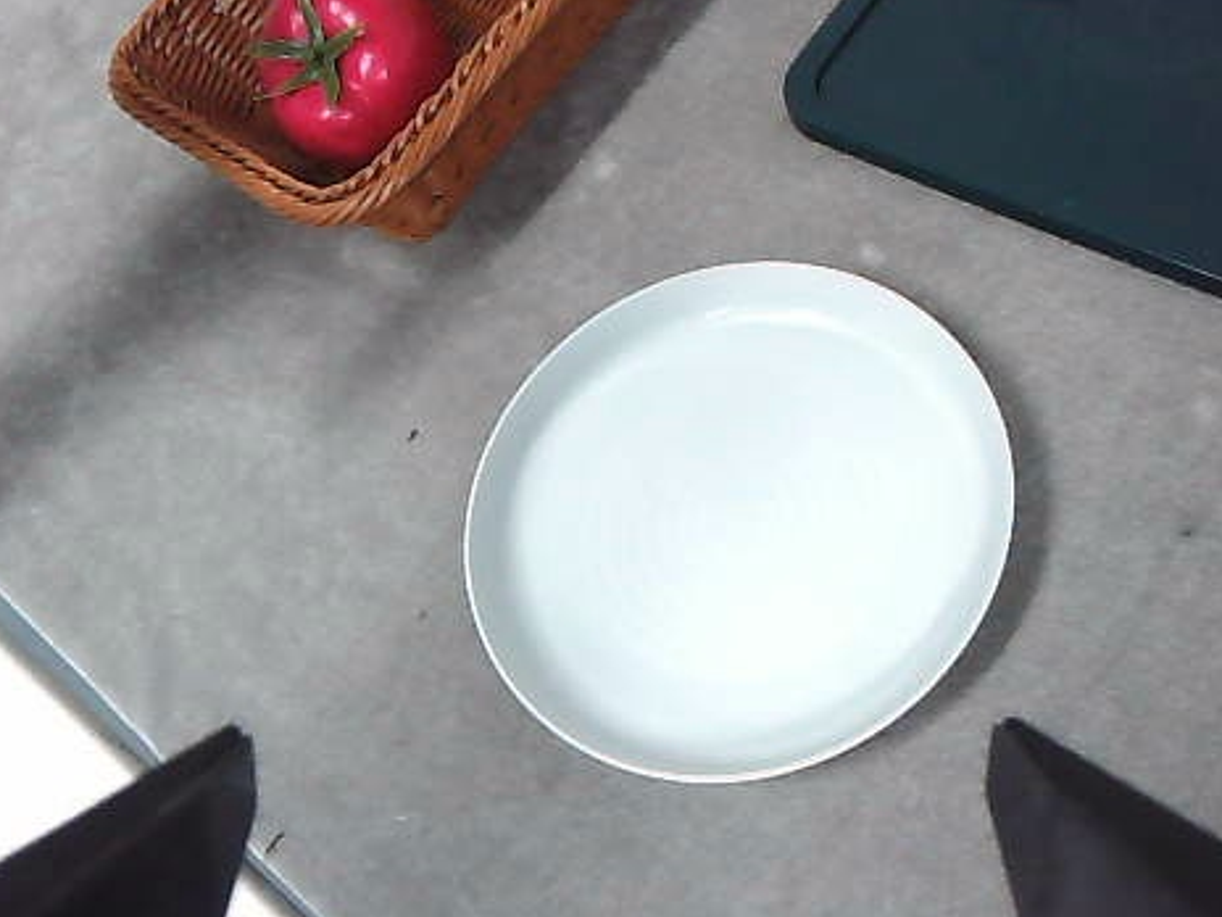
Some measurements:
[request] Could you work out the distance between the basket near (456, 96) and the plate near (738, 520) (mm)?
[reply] From the basket to the plate it is 195mm.
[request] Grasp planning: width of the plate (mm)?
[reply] The true width of the plate is 184mm.
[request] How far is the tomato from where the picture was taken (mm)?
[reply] The range from the camera to the tomato is 488mm.
